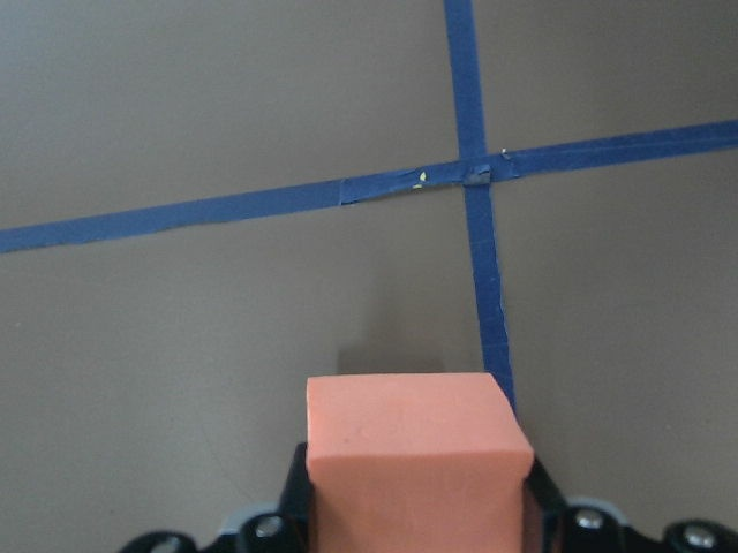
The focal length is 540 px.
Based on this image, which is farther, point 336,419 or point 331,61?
point 331,61

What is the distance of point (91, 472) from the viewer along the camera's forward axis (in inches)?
8.19

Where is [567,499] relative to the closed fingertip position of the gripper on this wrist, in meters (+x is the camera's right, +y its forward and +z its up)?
(0.060, 0.035, -0.024)

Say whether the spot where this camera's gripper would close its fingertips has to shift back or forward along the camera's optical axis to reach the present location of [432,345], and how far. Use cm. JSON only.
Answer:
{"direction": "forward", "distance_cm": 3.6}

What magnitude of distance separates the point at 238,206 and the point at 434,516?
0.416ft

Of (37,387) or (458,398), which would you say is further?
(37,387)

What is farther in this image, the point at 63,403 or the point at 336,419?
the point at 63,403

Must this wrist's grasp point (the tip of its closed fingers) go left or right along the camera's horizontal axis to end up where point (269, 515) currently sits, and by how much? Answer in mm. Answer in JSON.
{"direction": "left", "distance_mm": 33}

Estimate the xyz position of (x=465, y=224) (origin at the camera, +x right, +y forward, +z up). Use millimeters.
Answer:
(34, 194, 19)

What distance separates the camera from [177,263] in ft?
0.663

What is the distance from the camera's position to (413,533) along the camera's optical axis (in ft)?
0.440

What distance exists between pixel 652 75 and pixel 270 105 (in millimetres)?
137

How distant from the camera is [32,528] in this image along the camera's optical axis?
8.30 inches

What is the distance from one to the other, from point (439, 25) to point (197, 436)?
17.7cm

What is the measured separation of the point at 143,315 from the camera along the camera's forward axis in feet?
0.669

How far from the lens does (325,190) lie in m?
0.198

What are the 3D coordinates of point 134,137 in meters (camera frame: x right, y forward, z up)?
(-0.090, 0.203, 0.053)

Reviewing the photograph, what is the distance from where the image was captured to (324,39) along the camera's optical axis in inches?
7.74

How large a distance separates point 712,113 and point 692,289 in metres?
0.062

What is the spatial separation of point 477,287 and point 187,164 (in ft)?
0.384

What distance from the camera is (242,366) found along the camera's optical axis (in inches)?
7.95

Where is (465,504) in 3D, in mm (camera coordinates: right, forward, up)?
(23, 134, -57)

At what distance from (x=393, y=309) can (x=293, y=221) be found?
0.049 metres

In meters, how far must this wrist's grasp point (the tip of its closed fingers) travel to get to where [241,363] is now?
0.078

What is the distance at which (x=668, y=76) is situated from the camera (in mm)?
188
